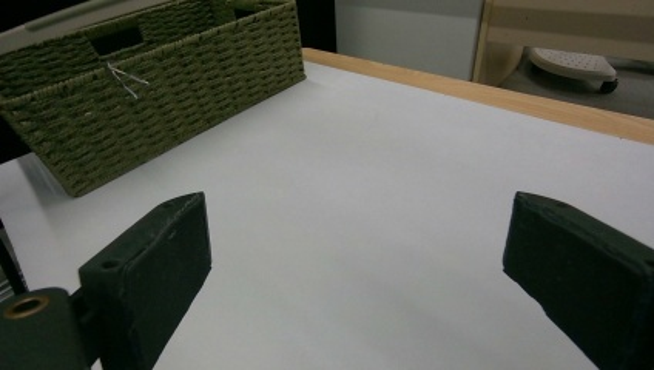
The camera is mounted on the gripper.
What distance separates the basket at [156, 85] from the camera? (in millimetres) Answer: It's roughly 399 millimetres from the lens.
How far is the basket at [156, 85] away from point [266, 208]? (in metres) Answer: I'd say 0.212 metres.
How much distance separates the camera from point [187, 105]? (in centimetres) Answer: Estimated at 43.7 centimetres.
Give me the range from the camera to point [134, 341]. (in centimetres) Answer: About 6.2 centimetres from the camera.
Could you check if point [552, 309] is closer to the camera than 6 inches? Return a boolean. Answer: True
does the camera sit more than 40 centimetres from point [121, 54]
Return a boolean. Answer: True
